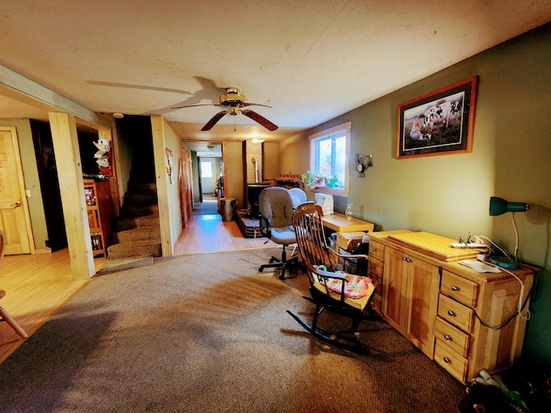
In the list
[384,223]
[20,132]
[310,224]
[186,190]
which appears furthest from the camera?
[186,190]

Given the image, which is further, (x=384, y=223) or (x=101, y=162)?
(x=101, y=162)

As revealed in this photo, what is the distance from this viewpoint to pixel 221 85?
2361 mm

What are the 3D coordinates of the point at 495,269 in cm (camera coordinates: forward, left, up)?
(144, -139, -40)

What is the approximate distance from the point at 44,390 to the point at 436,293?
272 centimetres

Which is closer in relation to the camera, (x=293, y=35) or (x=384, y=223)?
(x=293, y=35)

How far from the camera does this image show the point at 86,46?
1596 millimetres

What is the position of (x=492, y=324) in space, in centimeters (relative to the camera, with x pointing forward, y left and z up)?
(142, -134, -73)

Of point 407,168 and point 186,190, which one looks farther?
point 186,190

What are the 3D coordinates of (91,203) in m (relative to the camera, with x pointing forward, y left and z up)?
(3.61, 2.93, 0.05)

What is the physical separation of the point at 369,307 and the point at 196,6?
2.51m

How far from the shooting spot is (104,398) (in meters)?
1.42

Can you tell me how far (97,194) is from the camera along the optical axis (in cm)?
362

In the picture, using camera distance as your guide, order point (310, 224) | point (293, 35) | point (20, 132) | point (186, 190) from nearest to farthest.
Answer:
1. point (293, 35)
2. point (310, 224)
3. point (20, 132)
4. point (186, 190)

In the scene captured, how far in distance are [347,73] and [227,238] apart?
3771 mm

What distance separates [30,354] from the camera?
1.78m

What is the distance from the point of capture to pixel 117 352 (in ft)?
5.89

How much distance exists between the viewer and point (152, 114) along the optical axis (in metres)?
3.50

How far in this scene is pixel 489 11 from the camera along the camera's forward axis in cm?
129

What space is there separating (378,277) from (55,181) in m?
5.67

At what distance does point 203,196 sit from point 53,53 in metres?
11.4

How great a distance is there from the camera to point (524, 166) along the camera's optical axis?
60.3 inches

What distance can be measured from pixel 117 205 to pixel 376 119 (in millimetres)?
4657
